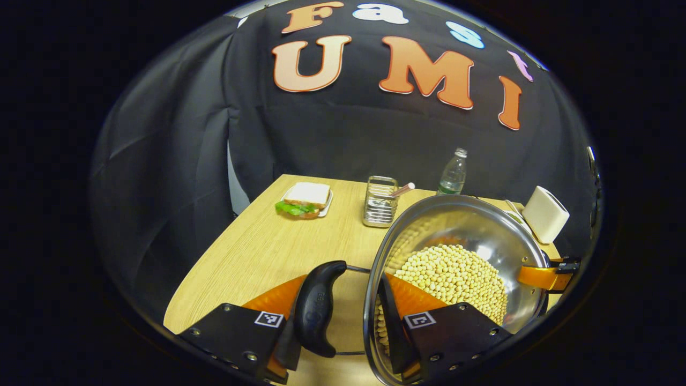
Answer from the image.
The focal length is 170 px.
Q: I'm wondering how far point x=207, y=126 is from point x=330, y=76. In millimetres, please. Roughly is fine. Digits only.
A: 454
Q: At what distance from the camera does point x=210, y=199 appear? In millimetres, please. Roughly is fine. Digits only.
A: 482
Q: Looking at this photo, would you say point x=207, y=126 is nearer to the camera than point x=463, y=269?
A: no
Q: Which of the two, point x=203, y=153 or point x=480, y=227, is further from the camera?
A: point x=203, y=153
